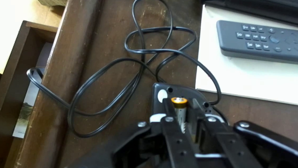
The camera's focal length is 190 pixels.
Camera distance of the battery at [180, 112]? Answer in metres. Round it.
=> Somewhere near 0.16 m.
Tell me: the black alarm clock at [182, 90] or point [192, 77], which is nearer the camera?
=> The black alarm clock at [182, 90] is closest.
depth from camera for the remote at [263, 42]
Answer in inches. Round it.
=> The remote at [263, 42] sits about 9 in away.
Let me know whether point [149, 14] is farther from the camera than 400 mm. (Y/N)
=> N
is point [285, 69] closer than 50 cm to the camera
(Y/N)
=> Y
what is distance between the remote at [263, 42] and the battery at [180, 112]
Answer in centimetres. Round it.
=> ~14 cm
